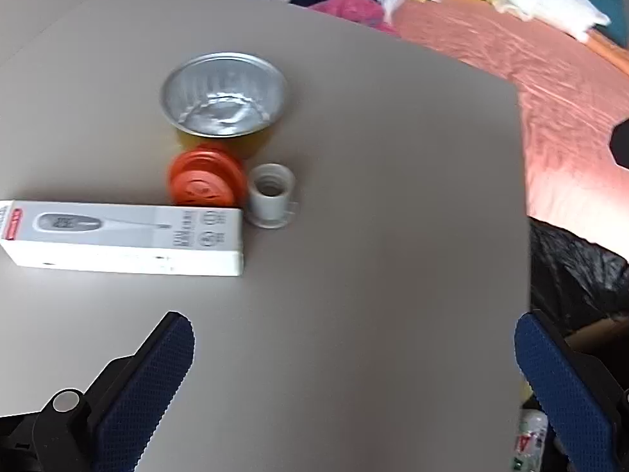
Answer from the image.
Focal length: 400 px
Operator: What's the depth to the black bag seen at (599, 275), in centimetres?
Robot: Maybe 41.4 centimetres.
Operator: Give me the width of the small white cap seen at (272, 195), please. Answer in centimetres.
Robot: Around 2.3 centimetres across.
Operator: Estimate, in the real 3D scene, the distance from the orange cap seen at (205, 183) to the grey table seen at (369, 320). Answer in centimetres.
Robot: About 11.2 centimetres.
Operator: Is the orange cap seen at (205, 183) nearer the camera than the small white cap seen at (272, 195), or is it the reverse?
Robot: That would be the orange cap.
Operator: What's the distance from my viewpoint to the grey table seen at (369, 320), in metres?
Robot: 0.209 metres or so.
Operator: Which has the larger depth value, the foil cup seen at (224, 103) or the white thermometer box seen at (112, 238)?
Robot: The foil cup is further.
